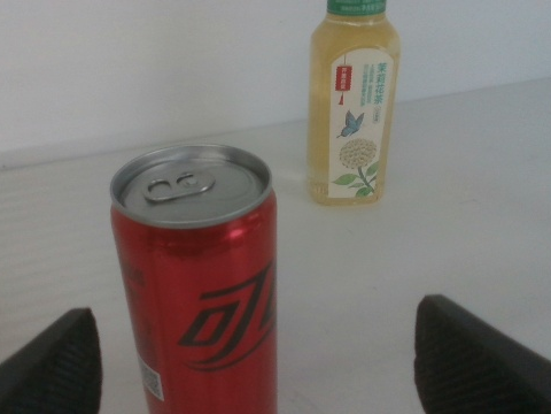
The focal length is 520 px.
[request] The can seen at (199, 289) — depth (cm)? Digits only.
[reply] 16.4
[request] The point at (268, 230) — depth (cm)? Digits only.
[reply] 18.1
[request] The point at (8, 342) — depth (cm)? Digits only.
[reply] 30.4
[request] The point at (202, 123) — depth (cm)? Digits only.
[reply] 55.1
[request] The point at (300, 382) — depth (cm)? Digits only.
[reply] 27.9
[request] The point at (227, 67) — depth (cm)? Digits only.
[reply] 52.9
